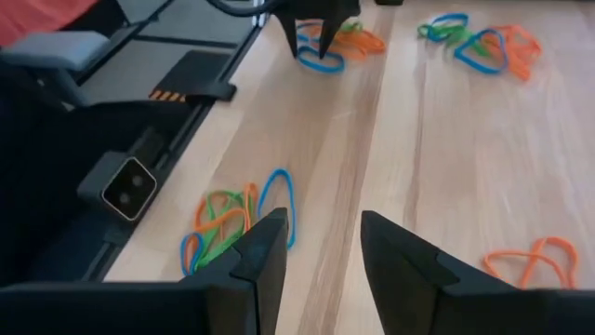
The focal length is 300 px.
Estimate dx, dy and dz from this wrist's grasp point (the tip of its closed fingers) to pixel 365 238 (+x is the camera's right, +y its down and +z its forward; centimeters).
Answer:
(1.1, 0.5, -1.0)

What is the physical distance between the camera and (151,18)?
2.19 metres

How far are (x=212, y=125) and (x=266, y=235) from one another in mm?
270

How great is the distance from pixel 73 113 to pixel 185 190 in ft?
1.67

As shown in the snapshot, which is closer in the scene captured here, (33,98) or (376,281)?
(376,281)

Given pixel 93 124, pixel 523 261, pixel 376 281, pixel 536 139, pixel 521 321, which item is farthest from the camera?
pixel 93 124

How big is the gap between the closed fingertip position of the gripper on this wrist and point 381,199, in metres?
0.16

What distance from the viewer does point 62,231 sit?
0.50 meters

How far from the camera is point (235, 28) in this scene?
78.68 inches

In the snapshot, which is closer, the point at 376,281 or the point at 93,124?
the point at 376,281

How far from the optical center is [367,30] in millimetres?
408

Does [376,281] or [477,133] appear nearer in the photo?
[376,281]

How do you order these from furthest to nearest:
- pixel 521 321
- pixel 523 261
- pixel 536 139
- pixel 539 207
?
pixel 536 139
pixel 539 207
pixel 523 261
pixel 521 321

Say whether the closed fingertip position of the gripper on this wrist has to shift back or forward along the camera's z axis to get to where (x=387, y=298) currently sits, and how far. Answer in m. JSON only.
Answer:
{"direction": "back", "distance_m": 0.027}

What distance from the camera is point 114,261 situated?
0.803 feet

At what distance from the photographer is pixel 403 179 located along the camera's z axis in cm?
26.4

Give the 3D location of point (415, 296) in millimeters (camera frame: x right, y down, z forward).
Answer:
(26, 29, 68)

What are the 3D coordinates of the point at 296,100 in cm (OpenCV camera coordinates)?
(-0.4, -7.6, 33.8)

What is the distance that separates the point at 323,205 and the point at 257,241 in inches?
7.22

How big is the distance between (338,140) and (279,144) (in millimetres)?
59

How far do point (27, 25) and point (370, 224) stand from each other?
2094mm

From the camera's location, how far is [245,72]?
0.38m

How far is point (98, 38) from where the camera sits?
1.966 feet

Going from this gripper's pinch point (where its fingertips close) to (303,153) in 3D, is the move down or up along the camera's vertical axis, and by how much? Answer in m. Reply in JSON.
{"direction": "up", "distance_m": 0.033}

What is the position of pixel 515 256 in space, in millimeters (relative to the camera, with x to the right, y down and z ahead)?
(157, 64, 216)

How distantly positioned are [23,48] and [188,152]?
0.55 metres

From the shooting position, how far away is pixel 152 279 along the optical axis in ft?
0.76
